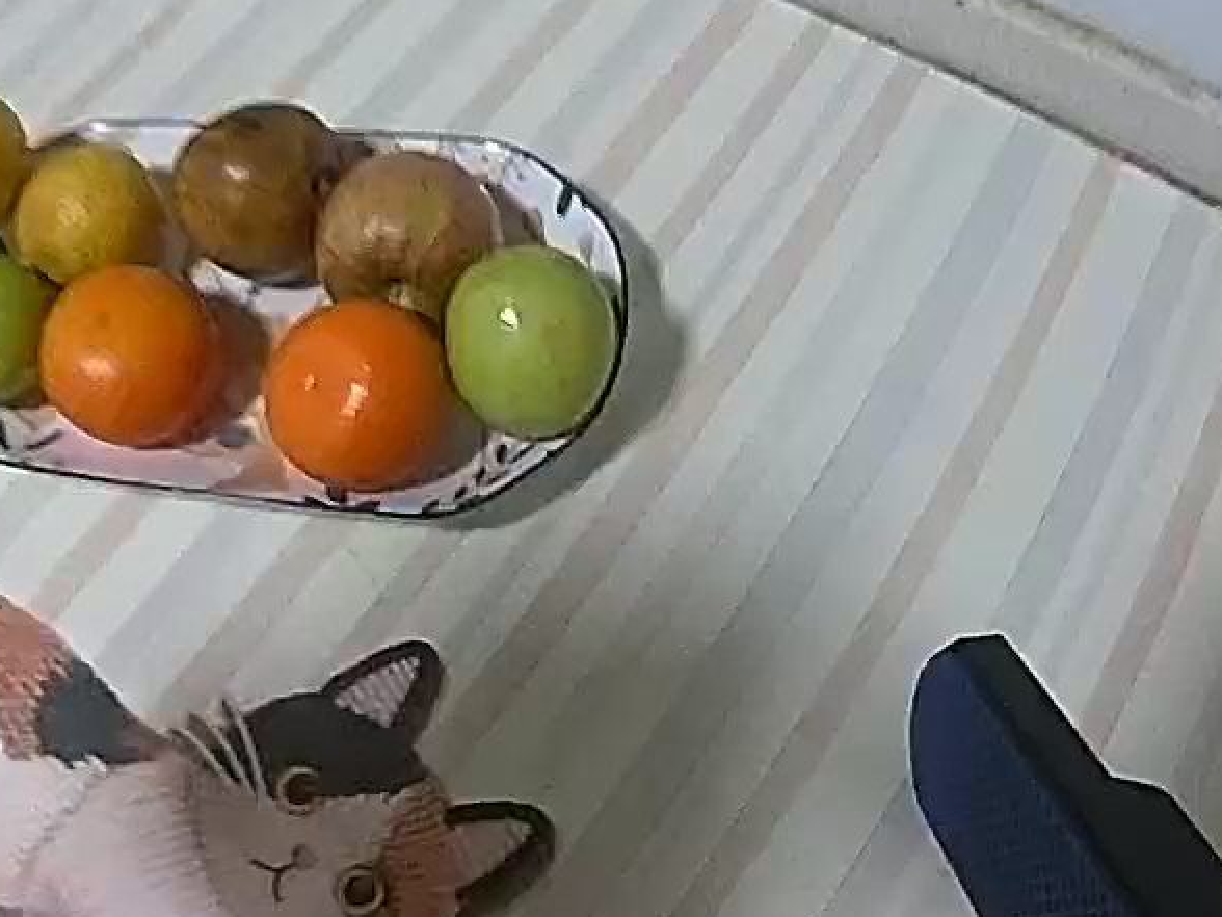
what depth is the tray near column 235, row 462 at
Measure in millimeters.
451 millimeters.
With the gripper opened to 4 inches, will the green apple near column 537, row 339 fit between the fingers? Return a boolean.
True
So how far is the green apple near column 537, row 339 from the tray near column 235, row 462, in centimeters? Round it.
12 centimeters.
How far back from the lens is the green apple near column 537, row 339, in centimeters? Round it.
40 centimeters.
